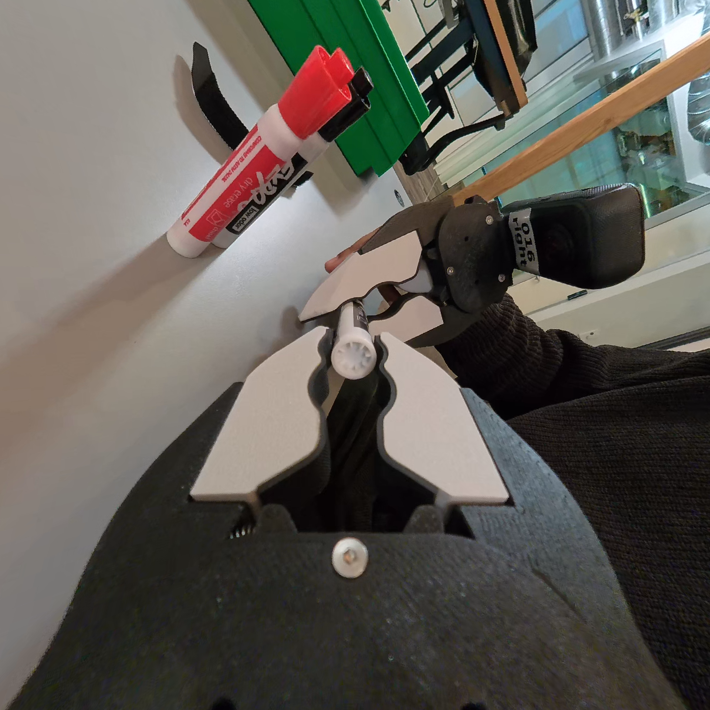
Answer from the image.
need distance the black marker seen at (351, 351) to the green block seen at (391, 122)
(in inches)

about 14.9 in

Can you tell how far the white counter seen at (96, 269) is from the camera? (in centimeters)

about 13.1 cm

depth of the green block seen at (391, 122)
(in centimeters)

about 36.7 cm

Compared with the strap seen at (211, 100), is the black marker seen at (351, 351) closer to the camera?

yes

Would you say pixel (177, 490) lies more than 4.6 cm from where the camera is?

yes

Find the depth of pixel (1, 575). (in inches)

about 3.4 in

